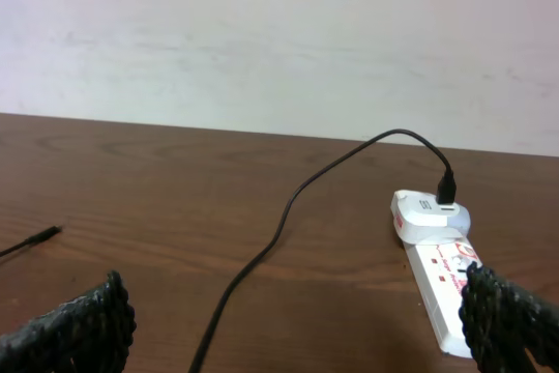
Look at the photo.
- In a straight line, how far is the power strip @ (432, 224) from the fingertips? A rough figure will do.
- 11in
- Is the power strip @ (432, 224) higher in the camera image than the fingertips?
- yes
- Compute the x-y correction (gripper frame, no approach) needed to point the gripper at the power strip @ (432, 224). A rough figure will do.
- right 5in; down 4in
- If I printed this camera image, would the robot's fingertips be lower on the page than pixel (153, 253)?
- yes
